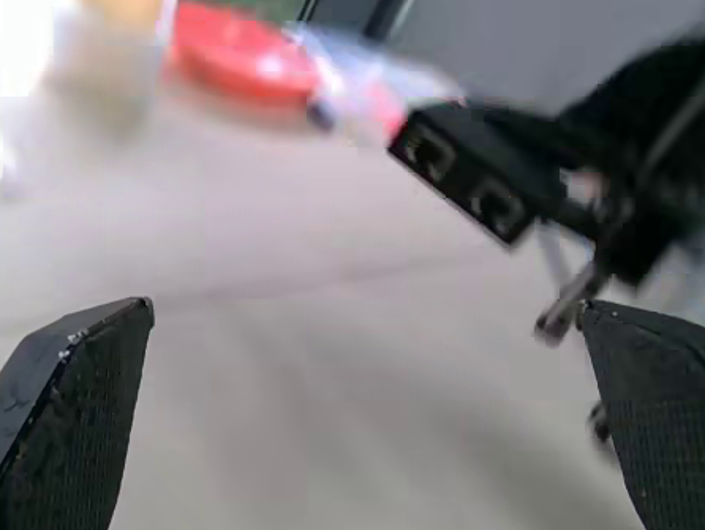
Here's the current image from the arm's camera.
Between point [704, 443] and point [305, 344], which is at greater depth? Answer in a sentence. Answer: The farther one is point [305, 344].
Distance from camera to point [462, 497]: does it exceed 100 mm? (yes/no) Answer: Yes
Depth-wise, point [87, 399] or point [253, 62]: which comes first? Answer in a sentence. Answer: That would be point [87, 399].
